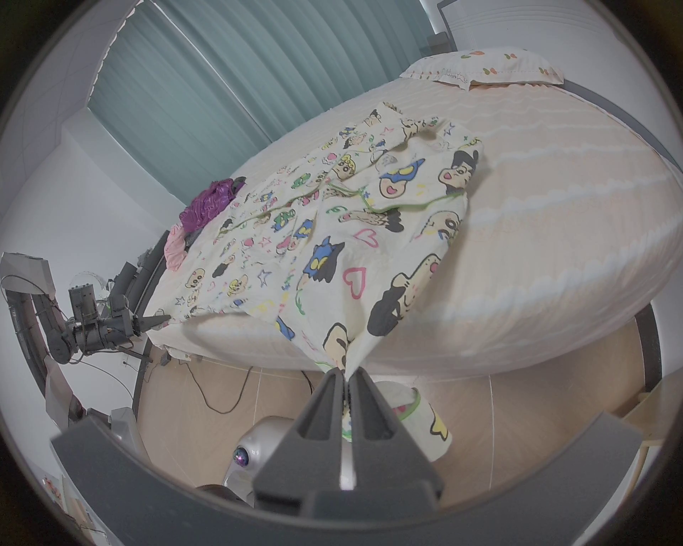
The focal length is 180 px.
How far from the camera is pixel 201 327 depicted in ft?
0.896

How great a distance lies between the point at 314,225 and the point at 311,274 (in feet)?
0.342

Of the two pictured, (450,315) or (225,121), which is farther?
(225,121)

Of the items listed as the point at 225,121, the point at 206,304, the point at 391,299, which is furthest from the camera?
the point at 225,121

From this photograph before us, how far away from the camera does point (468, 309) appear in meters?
0.115

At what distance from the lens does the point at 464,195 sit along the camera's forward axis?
14.2 cm

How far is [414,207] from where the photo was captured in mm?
160

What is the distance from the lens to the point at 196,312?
0.836ft

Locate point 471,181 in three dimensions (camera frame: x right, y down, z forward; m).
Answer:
(0.134, -0.095, 0.153)

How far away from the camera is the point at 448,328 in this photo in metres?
0.123

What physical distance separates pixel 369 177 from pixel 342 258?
0.587 feet

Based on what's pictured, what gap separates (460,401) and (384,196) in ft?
1.665

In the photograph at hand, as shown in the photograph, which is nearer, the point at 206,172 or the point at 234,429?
the point at 234,429

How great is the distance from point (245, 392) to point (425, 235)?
89.8cm

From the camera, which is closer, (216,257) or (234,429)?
(216,257)

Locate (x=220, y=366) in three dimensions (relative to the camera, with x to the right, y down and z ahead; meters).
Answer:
(-0.649, 0.496, 0.809)

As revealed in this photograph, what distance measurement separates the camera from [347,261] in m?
0.124

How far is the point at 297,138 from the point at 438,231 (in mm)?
915

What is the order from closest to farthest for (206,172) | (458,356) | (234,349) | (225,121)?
(458,356), (234,349), (225,121), (206,172)

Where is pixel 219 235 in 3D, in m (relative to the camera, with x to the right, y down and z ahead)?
(-0.304, -0.094, 0.403)

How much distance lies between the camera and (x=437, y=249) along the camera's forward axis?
0.107 meters

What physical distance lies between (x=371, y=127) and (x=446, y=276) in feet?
1.141

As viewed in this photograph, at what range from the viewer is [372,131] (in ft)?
1.004
